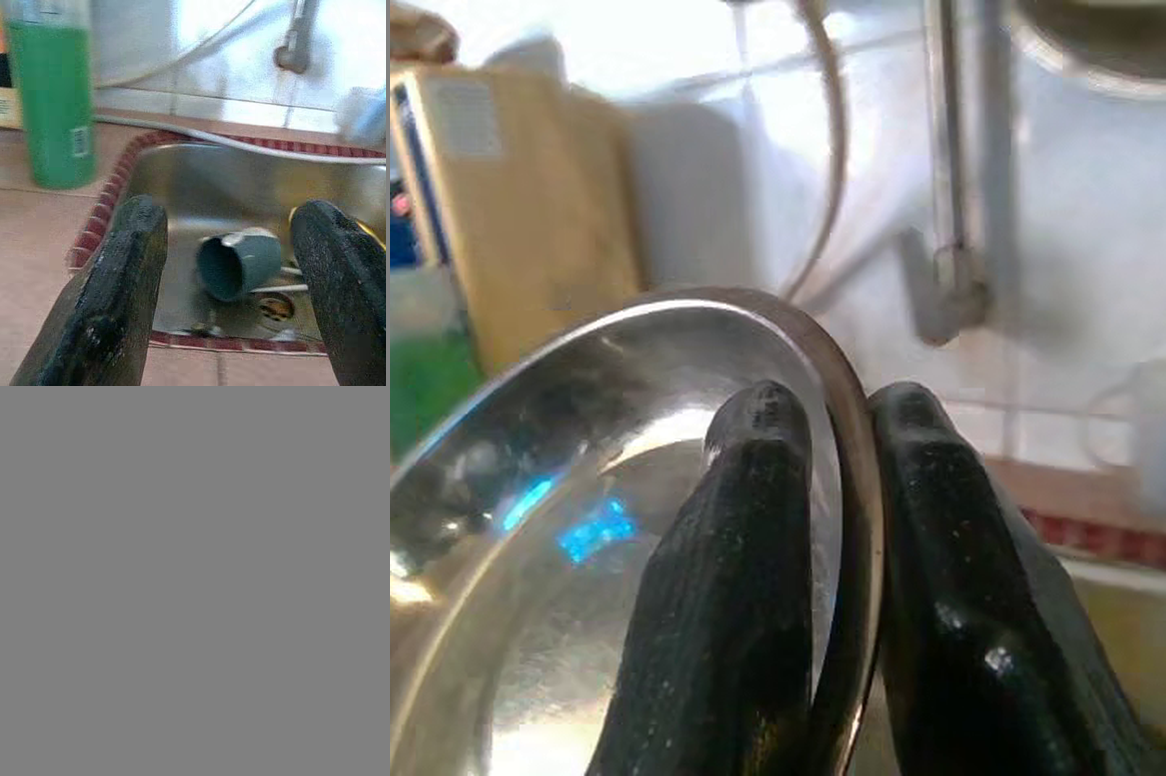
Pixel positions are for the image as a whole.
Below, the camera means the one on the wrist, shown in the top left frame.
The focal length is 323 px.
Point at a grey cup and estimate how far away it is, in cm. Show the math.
Position in the image: (239, 261)
Opposite edges: (199, 274), (280, 255)
Size in the image = sqrt((280 - 199)^2 + (274 - 255)^2) = 83 px
Real size: about 10.8 cm
Depth = focal length * real size / size in the image = 323 * 10.8 / 83 = 42.0 cm
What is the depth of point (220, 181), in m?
0.498
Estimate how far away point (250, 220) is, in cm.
52.8
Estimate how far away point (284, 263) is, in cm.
49.1
